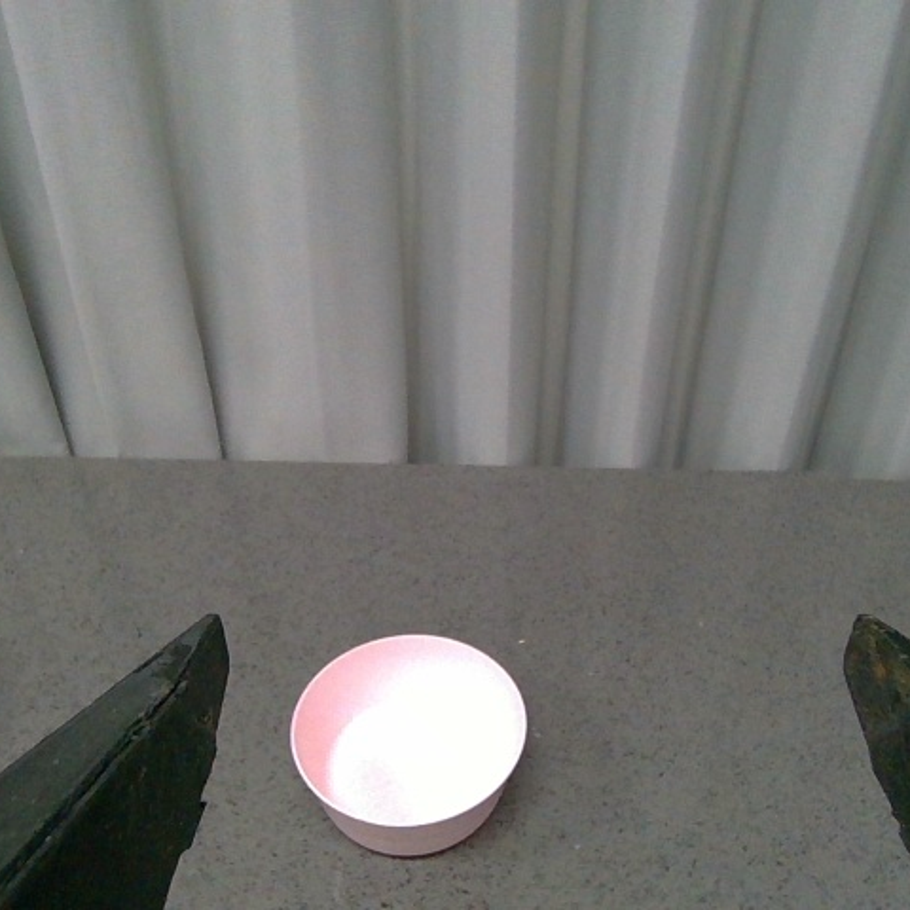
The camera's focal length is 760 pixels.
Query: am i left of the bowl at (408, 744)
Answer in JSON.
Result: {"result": false}
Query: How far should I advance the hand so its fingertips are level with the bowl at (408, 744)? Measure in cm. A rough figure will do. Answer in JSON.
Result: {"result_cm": 22}
